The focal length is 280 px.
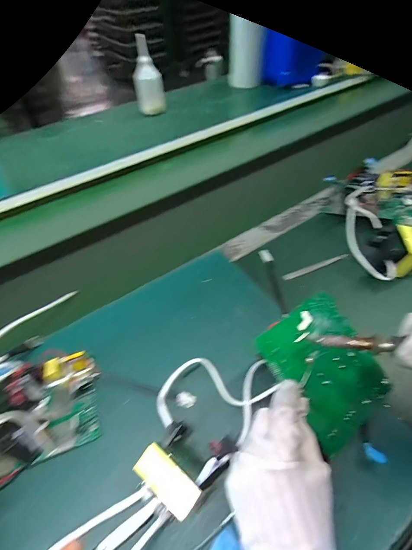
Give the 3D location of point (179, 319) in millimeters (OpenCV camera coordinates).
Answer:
(-44, 73, 463)

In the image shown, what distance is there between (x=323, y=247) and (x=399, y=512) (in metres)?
0.460

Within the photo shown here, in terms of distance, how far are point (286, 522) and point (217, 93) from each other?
114.8 centimetres

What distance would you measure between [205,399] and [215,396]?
0.014m

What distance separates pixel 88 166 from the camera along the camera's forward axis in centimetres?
82.2

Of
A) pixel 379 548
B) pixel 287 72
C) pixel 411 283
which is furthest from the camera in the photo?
pixel 287 72

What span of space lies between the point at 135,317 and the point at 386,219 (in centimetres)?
48.3

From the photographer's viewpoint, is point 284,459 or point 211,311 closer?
point 284,459

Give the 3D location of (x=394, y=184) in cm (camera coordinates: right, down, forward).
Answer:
(36.2, -17.5, 54.4)

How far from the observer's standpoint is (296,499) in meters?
0.194

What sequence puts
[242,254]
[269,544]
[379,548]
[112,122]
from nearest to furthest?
[269,544] < [379,548] < [242,254] < [112,122]

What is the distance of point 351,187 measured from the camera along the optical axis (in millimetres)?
535

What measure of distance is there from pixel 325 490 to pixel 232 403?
149 millimetres

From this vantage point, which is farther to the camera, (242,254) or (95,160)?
(95,160)

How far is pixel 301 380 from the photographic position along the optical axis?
0.303m

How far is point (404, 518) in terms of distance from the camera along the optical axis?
10.79 inches

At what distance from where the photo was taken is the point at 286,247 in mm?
651

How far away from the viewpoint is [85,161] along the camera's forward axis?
32.00 inches

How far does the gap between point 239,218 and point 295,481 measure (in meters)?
0.920

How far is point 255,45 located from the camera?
42.38 inches

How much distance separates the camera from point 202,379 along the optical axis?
1.226 ft

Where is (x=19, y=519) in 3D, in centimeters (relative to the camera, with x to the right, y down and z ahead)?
(-20.0, 26.3, 30.3)

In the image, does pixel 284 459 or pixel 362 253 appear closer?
pixel 284 459
